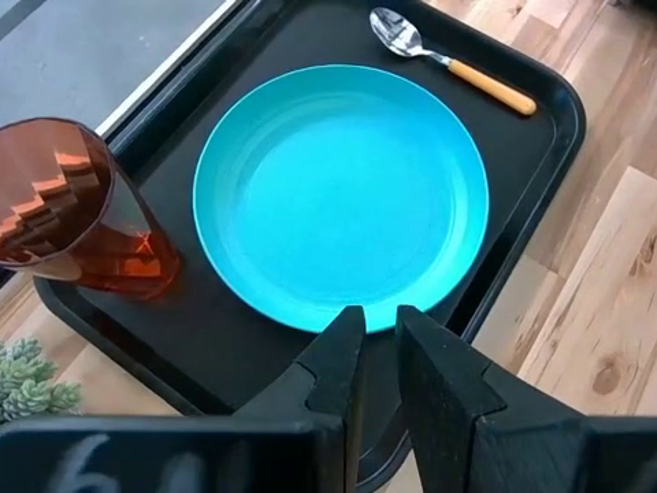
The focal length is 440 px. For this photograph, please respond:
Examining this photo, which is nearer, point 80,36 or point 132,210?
point 132,210

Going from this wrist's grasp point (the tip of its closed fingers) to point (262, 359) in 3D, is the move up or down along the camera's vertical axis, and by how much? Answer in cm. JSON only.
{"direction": "down", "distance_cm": 7.3}

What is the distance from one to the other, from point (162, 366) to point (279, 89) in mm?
268

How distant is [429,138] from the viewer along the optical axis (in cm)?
42.0

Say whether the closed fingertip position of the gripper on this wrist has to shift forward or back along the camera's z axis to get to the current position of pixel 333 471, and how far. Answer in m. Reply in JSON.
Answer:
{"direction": "back", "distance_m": 0.065}

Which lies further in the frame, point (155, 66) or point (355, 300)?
point (155, 66)

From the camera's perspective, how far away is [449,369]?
7.2 centimetres

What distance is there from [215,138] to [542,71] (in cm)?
32.9

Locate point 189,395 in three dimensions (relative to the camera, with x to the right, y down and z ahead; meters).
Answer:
(-0.108, 0.116, 0.347)

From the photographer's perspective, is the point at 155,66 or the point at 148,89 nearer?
the point at 148,89

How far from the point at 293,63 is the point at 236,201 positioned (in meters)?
0.169

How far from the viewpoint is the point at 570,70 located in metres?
0.468

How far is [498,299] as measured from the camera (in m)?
0.386

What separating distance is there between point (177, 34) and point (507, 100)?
4.850ft

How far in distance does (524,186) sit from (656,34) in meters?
0.265

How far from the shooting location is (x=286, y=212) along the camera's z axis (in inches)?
15.96

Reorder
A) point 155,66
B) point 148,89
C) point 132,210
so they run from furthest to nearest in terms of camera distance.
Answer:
1. point 155,66
2. point 148,89
3. point 132,210

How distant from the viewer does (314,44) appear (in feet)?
1.557

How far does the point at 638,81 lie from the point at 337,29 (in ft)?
1.085

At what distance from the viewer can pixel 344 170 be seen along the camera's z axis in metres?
0.420

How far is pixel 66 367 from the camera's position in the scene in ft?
1.194

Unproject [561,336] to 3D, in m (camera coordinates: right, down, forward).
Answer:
(0.203, 0.078, 0.376)

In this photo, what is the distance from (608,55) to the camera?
0.475 metres

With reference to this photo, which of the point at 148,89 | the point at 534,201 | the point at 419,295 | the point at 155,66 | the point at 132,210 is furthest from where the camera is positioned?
the point at 155,66

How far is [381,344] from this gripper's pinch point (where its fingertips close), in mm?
271

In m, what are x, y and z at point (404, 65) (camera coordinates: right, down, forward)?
(0.081, -0.192, 0.467)

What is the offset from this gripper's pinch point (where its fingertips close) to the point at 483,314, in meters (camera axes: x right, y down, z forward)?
(0.115, 0.036, 0.253)
